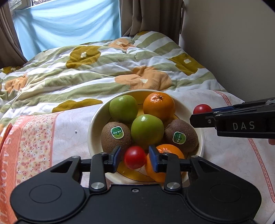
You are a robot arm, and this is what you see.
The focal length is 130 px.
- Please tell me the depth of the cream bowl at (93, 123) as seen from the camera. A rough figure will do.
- ~22 cm
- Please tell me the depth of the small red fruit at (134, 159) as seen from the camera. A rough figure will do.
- ~15 cm
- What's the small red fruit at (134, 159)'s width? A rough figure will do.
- ~3 cm
